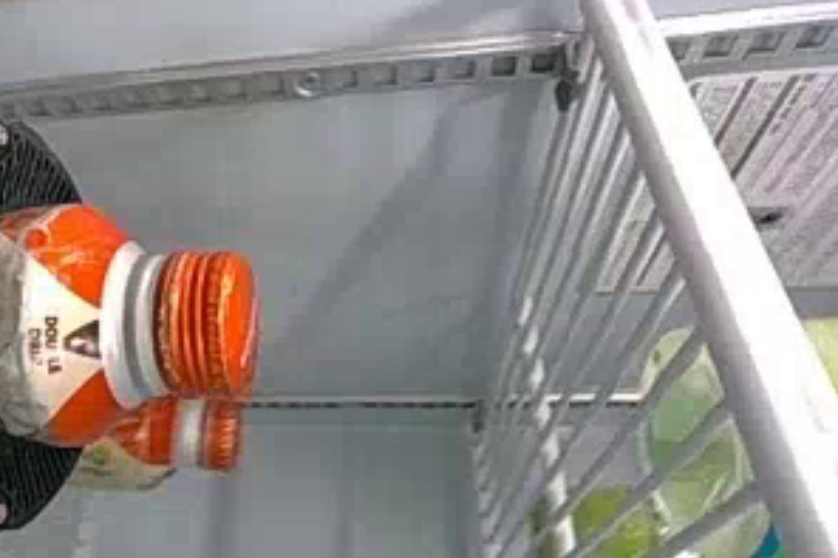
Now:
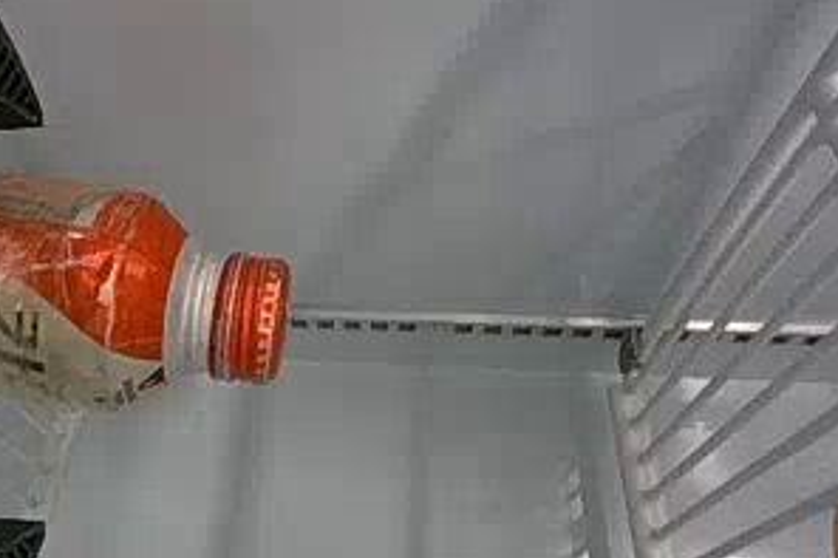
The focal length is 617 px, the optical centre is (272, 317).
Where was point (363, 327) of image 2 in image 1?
[302, 405]
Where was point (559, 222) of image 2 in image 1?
[413, 346]
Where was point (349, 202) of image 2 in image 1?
[281, 338]
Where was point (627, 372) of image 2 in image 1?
[476, 431]
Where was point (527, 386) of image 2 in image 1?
[419, 439]
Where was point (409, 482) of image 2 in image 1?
[338, 512]
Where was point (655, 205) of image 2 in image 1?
[467, 337]
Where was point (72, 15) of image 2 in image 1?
hidden
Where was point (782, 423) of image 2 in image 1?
[578, 459]
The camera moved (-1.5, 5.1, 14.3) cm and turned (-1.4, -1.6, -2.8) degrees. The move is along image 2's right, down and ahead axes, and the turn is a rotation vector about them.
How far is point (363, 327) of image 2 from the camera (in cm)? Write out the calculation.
Match in image 1: (302, 405)
Lens distortion: small
With the camera's turn undone = (302, 405) rotated by (1.4, 1.6, 2.8) degrees = (315, 392)
Disparity in y = 392 - 327 = 65 px
Pixels from centre = 392 - 317 = 75 px
Depth = (focal length * move down - pixels from centre * move ahead) / disparity = (617 * 5.1 - 75 * 14.3) / 65 = (3146.7 - 1072.5) / 65 = 2074.2 / 65 = 31.9 cm
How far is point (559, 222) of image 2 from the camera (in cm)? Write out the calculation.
Match in image 1: (413, 346)
Lens distortion: small
With the camera's turn undone = (413, 346) rotated by (1.4, 1.6, 2.8) degrees = (430, 338)
Disparity in x = 430 - 559 = -129 px
Pixels from centre = 430 - 272 = 158 px
Depth = (focal length * move right - pixels from centre * move ahead) / disparity = (617 * (-1.5) - 158 * 14.3) / (-129) = (-925.5 - 2259.4) / (-129) = -3184.9 / (-129) = 24.7 cm
